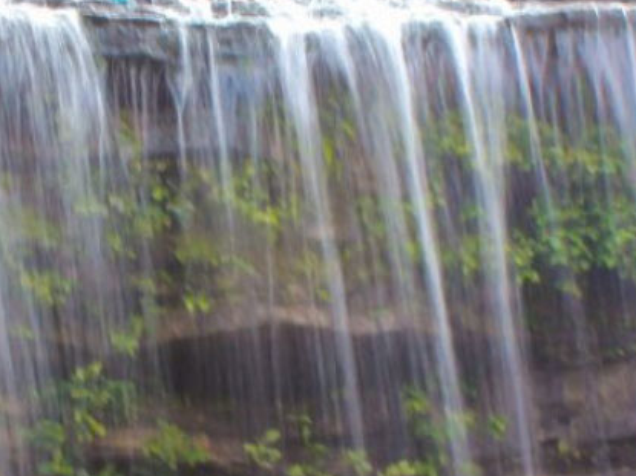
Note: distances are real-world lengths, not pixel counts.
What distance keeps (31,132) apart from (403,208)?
2425 mm

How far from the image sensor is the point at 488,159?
1076 centimetres

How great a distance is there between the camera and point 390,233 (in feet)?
33.9

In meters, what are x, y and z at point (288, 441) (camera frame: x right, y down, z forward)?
(-0.18, 1.20, 9.71)

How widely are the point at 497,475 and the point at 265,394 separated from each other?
1499mm

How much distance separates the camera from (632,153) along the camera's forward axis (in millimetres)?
11001

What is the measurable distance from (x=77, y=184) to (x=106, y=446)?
1567 millimetres

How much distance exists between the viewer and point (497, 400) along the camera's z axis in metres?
10.3

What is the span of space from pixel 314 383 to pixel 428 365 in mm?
761

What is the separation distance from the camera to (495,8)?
11.3 m

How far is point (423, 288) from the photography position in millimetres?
10274

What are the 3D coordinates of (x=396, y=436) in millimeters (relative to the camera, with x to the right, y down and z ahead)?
(459, 1195, 9975)

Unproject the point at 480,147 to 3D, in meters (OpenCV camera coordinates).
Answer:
(1.04, -0.59, 10.79)

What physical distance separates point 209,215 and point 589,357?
8.64 ft

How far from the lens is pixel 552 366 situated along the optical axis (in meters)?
10.5

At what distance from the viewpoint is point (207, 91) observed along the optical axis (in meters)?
10.2

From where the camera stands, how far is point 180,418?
31.3 ft

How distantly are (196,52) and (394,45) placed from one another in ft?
4.66
